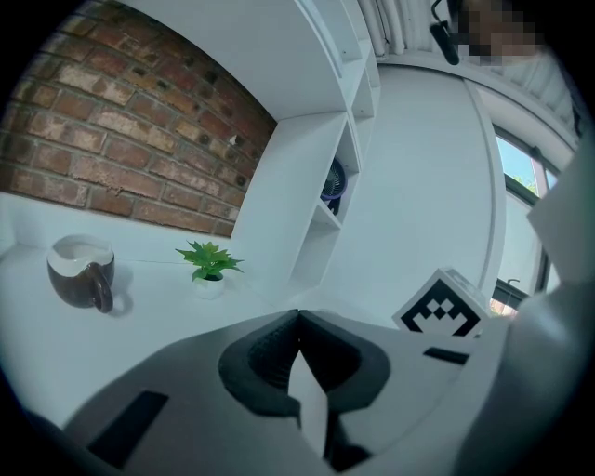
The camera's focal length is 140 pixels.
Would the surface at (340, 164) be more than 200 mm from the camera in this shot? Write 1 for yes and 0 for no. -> 1
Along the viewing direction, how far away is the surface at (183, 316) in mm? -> 161 mm
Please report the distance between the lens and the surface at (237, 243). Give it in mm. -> 383 mm
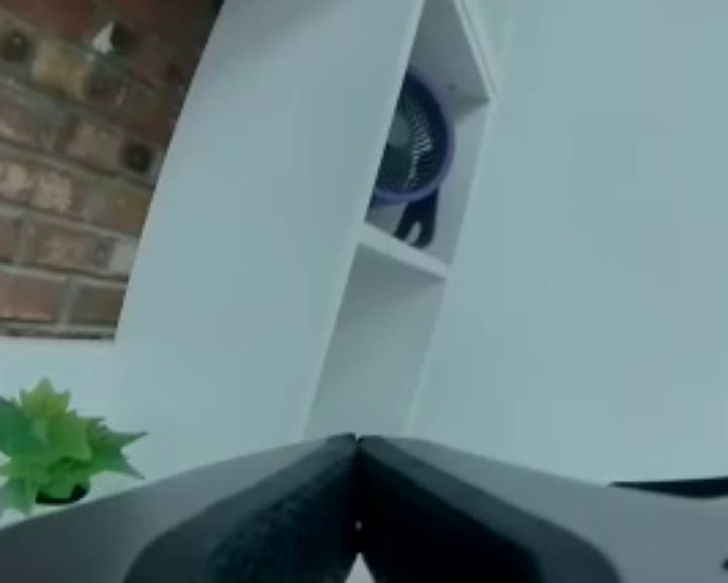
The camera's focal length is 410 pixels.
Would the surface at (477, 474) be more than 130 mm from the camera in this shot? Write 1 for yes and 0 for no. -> 0
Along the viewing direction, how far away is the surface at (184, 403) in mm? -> 331 mm
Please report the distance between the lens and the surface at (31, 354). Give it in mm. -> 313 mm
